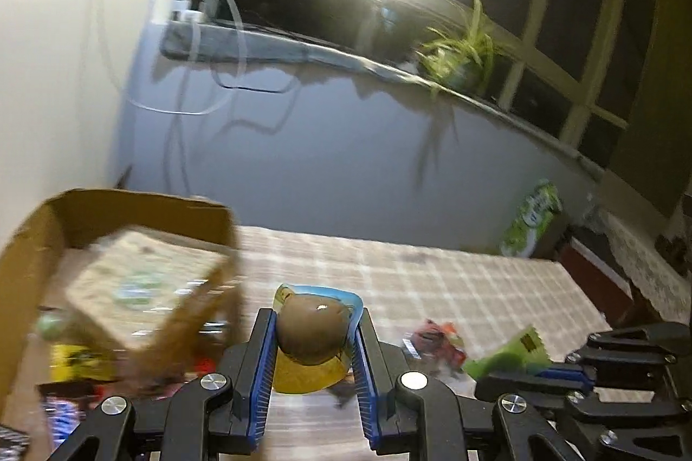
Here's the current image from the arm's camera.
Suppose the potted spider plant is pushed on its right side, camera view. Does it slide toward the round brown snack?
Answer: Yes
Were the potted spider plant and the round brown snack swapped, would the camera then see the round brown snack to the left or right of the potted spider plant?
Answer: Right
If the round brown snack and the potted spider plant were slid sideways until both sat on one line of sight from the camera, which would block the view of the other, the round brown snack or the potted spider plant?
Answer: The round brown snack
If a portrait-mode effect kept the foreground crisp and blurred the background, which of the round brown snack or the potted spider plant would end up blurrier?
Answer: The potted spider plant
